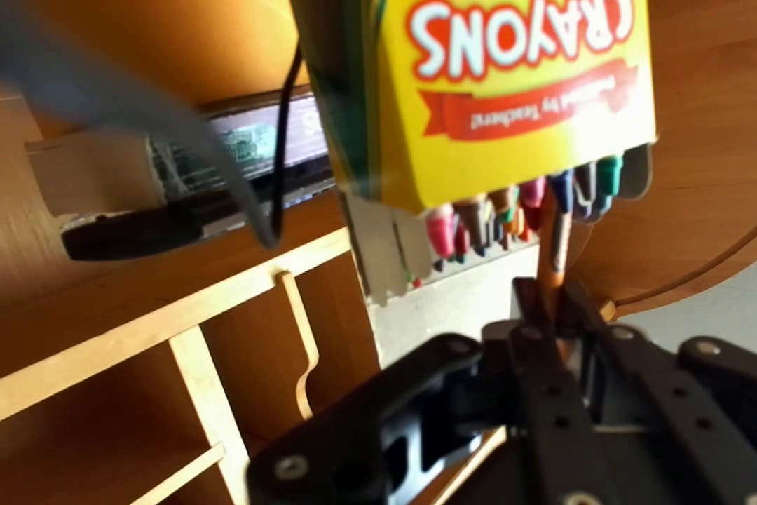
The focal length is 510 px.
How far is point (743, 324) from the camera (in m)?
0.618
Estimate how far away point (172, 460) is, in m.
0.295
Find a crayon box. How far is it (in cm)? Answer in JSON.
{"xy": [481, 93], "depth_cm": 11.0}
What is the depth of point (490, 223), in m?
0.123
